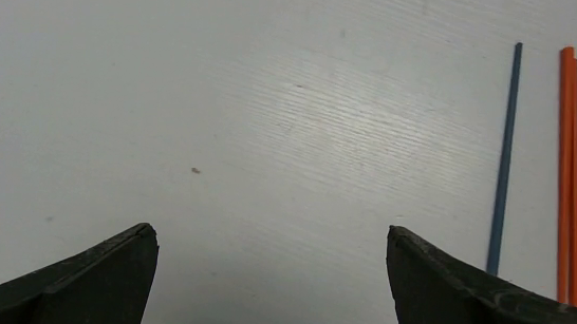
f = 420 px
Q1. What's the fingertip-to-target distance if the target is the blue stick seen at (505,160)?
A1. ~23.1 centimetres

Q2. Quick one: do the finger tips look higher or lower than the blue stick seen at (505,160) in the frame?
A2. lower

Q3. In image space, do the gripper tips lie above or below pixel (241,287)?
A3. above

